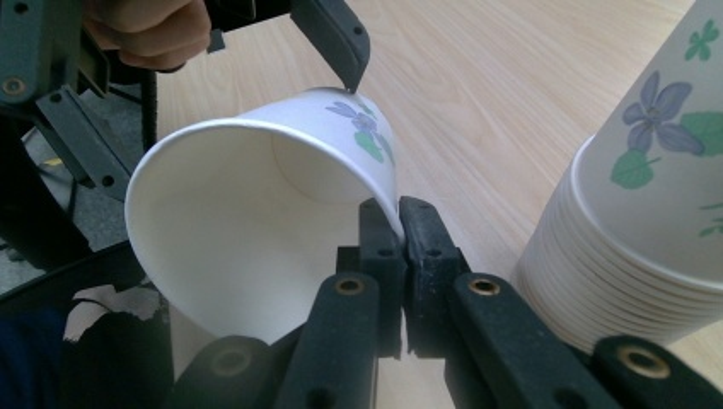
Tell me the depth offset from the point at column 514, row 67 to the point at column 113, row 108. The depth offset of the point at column 113, row 108 relative to the point at column 514, row 67 is 117.2 cm.
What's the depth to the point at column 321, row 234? The point at column 321, row 234 appears at a camera distance of 13.8 cm.
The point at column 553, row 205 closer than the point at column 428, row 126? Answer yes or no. Yes
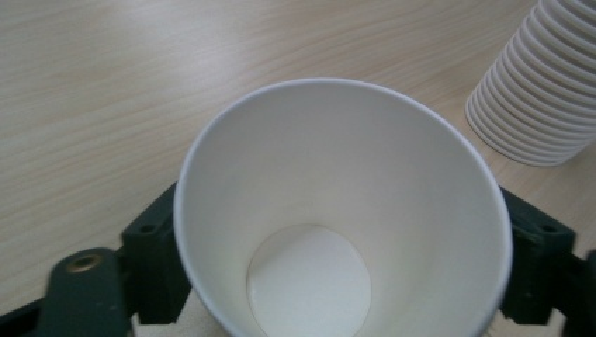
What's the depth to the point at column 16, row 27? The point at column 16, row 27 appears at a camera distance of 21.7 cm.
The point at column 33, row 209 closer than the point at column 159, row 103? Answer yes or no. Yes
